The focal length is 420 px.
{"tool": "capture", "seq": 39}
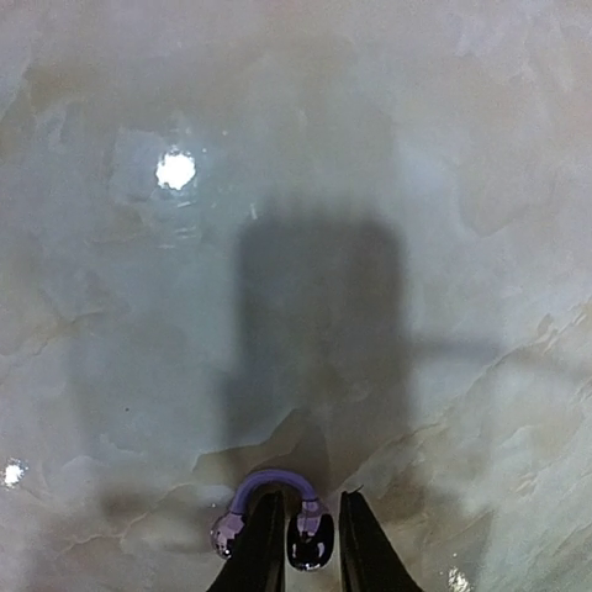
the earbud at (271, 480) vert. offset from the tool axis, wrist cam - 6 mm up
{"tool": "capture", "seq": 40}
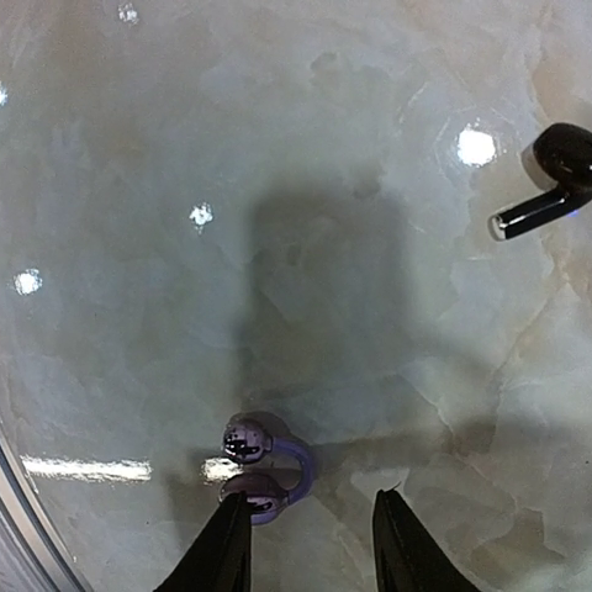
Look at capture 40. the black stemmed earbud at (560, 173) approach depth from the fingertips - 14 mm
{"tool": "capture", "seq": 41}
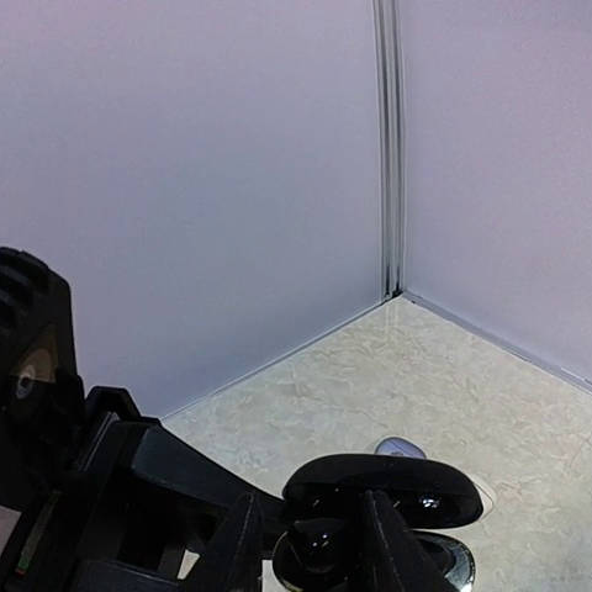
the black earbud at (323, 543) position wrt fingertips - 3 mm to the right; 4 mm down; 7 mm back
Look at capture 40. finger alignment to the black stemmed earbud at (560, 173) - 51 mm to the right; 79 mm up
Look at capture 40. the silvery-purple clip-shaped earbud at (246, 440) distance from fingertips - 25 mm
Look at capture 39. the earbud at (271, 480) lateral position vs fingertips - 10 mm to the left
